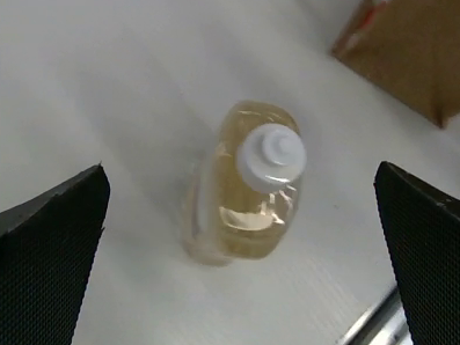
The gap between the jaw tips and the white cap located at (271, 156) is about 5.7 centimetres.
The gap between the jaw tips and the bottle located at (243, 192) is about 7.8 centimetres.
